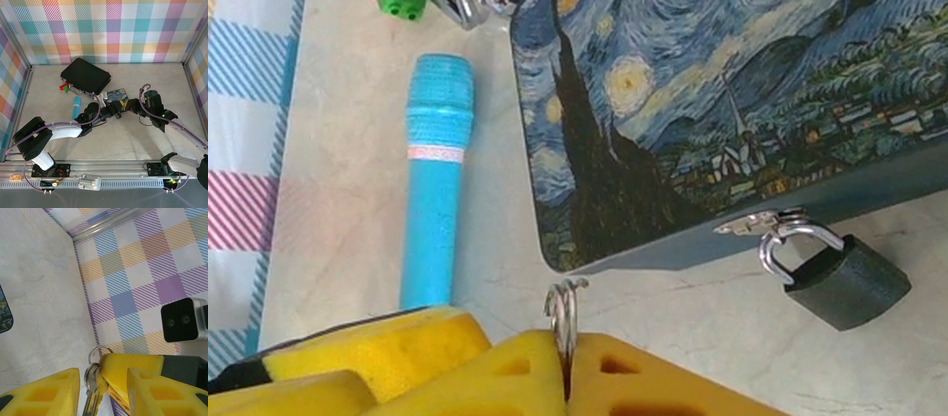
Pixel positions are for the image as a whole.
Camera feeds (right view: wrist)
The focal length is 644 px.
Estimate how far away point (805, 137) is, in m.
0.184
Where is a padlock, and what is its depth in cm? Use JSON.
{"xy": [845, 285], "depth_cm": 21.8}
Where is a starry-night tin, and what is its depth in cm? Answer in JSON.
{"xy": [760, 30], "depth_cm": 20.1}
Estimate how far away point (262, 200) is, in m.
0.749
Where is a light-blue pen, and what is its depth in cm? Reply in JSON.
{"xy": [434, 176], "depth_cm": 41.0}
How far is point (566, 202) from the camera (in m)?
0.253
